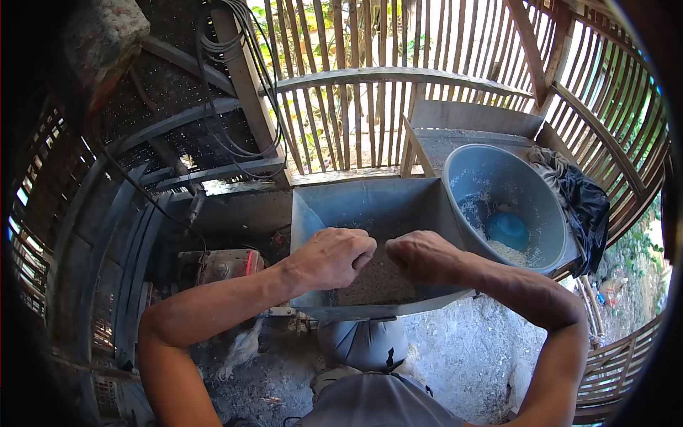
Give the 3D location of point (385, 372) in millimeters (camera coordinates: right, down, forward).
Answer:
(98, 376, 399)

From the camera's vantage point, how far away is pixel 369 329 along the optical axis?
0.73 metres

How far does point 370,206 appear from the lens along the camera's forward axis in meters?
0.44

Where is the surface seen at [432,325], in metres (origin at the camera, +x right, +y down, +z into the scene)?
(0.555, 0.705, 1.128)

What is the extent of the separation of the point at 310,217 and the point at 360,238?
0.17 m

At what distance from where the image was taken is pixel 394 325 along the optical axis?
711 millimetres

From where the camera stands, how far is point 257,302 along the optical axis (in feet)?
0.71

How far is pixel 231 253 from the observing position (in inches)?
32.57

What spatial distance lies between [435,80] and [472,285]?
876mm

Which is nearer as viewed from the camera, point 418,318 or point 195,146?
point 195,146

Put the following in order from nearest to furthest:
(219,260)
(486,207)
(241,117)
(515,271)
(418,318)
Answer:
(515,271), (486,207), (219,260), (241,117), (418,318)

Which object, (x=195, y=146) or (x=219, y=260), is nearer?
(x=219, y=260)

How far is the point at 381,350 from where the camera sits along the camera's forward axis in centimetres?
65.6

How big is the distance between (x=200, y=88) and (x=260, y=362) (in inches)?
60.10

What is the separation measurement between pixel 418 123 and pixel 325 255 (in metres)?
0.91

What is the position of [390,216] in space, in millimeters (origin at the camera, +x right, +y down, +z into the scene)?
(101, 14, 462)

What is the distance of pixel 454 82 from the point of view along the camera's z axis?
75.2 centimetres

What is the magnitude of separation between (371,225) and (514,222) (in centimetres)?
49.2

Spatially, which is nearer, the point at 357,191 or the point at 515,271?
the point at 515,271

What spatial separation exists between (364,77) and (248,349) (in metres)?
1.35

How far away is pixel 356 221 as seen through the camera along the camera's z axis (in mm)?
467

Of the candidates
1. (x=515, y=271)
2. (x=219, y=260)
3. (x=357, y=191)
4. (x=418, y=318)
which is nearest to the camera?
(x=515, y=271)

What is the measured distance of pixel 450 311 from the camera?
1.16 m
